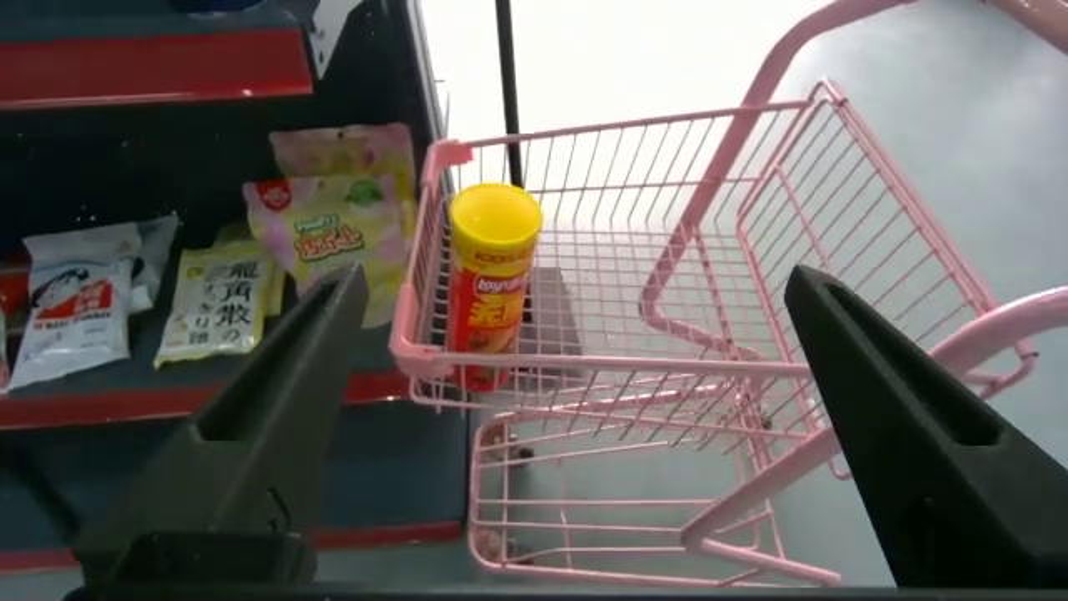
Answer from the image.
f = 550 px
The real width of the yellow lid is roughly 6.5 cm.
